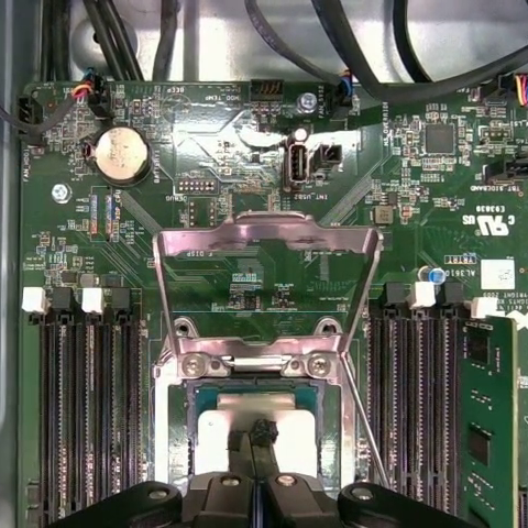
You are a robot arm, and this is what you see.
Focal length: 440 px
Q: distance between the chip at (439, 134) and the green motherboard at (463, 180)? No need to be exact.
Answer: The distance is about 2 centimetres.
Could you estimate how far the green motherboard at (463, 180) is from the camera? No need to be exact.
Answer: 17 centimetres from the camera.
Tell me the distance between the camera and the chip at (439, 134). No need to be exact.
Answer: Looks like 17 centimetres.
